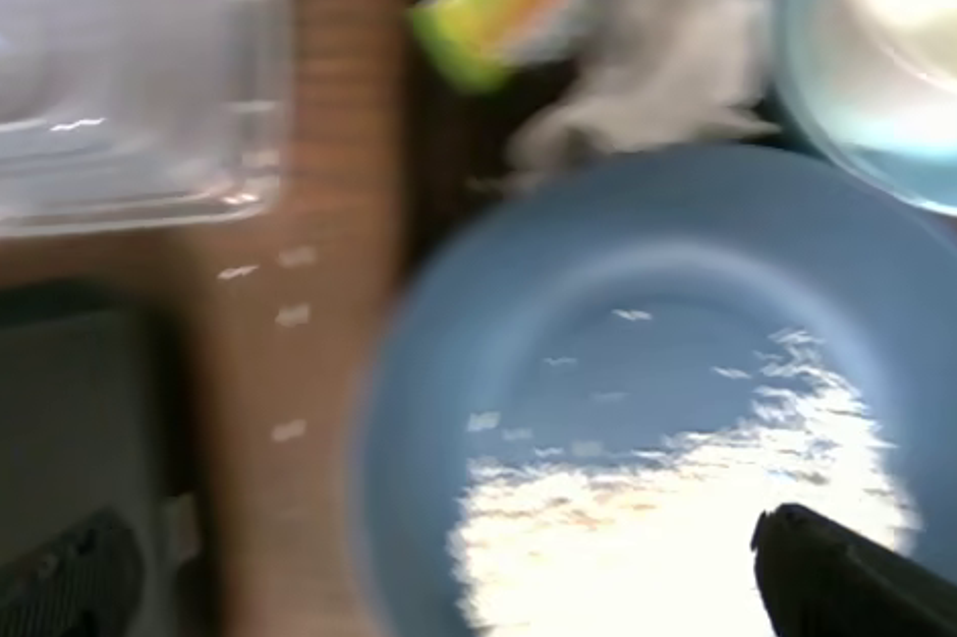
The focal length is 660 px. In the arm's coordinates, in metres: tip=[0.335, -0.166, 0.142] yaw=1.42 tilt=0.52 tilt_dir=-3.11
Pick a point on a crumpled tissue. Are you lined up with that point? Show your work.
Crumpled tissue: pixel (662, 45)
Going straight down, the gripper lands at: (481, 427)
Gap right in the image ≈ 0.056 m
Gap up in the image ≈ 0.120 m
Image right, in the arm's axes = (cos(yaw), sin(yaw)) = (cos(1.42), sin(1.42)) = (0.150, 0.989)
Image up, in the arm's axes = (-sin(yaw), cos(yaw)) = (-0.989, 0.150)
Move = gap right · image right + gap up · image up = 0.056 · (0.150, 0.989) + 0.120 · (-0.989, 0.150) = (-0.110, 0.073) m
New position = tip + move = (0.335, -0.166) + (-0.110, 0.073) = (0.225, -0.093) m
Distance to move = √((-0.110)² + 0.073²) = 0.132 m
Lined up (within 0.02 m)? 0.132 ≥ 0.02, so no
